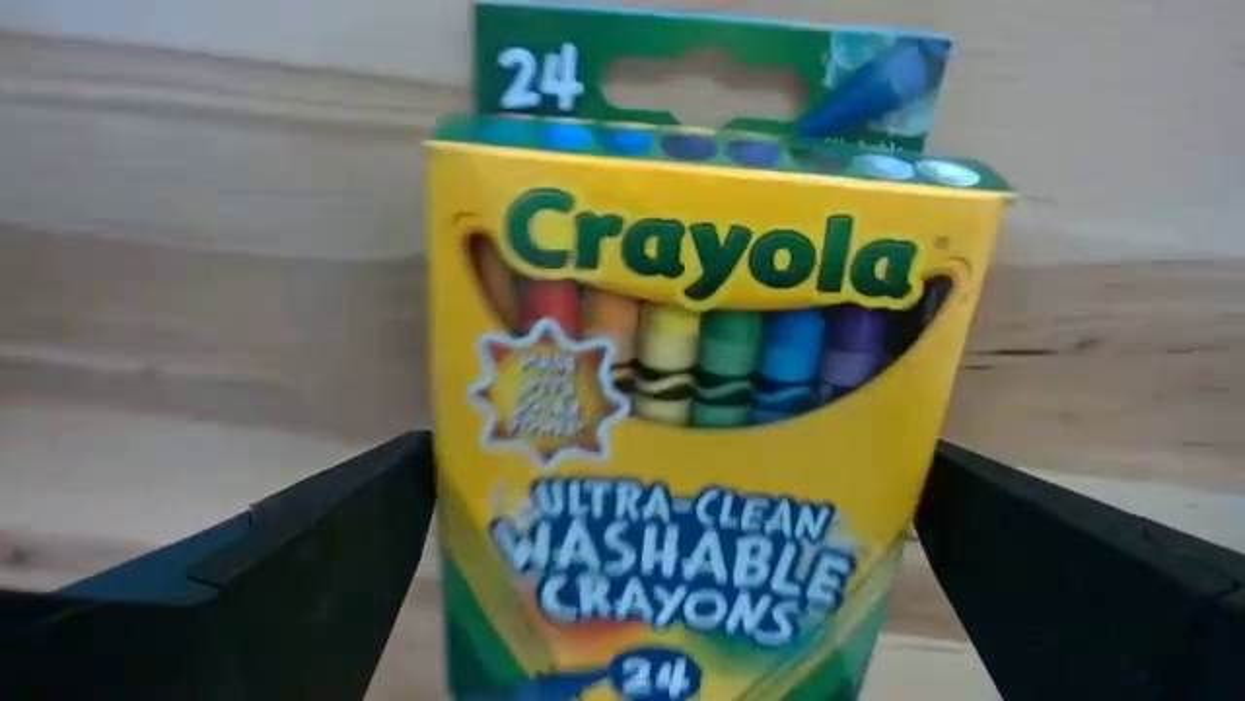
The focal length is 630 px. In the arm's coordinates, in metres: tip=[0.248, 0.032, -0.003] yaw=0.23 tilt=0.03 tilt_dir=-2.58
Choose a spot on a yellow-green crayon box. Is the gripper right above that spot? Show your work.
Yellow-green crayon box: at (691, 409)
Going straight down, the gripper lands at: (685, 466)
Offset right in the image ≈ -0.001 m
Offset up in the image ≈ 0.019 m
Image right, in the arm's axes = (cos(yaw), sin(yaw)) = (cos(0.23), sin(0.23)) = (0.974, 0.228)
Image up, in the arm's axes = (-sin(yaw), cos(yaw)) = (-0.228, 0.974)
Move = offset right × image right + offset up × image up = -0.001 × (0.974, 0.228) + 0.019 × (-0.228, 0.974) = (-0.005, 0.018) m
Goal = tip + move = (0.248, 0.032) + (-0.005, 0.018) = (0.243, 0.050) m
Length of the move = √((-0.005)² + 0.018²) = 0.019 m
Lined up (within 0.02 m)? 0.019 < 0.02, so yes
